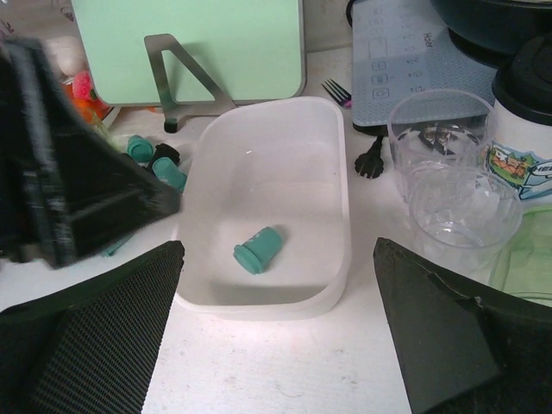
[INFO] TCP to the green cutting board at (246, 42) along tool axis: 32.4cm
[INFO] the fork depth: 46.5cm
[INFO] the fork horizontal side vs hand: right
